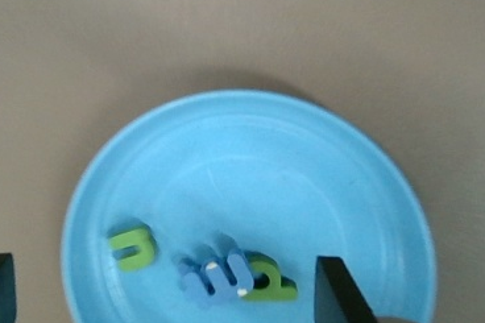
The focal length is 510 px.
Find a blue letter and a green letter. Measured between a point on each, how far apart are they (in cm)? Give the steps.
Blue letter: at (216, 276), depth ≈ 28.4 cm
Green letter: at (133, 245), depth ≈ 29.9 cm
Difference in the image plane ≈ 5.0 cm
Depth difference = 29.9 − 28.4 = 1.5 cm
Total distance = √(difference in the image plane² + depth difference²) = √(5.0² + 1.5²) = 5.2 cm
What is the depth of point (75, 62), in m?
0.298
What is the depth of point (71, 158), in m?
0.306
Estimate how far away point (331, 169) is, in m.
0.273
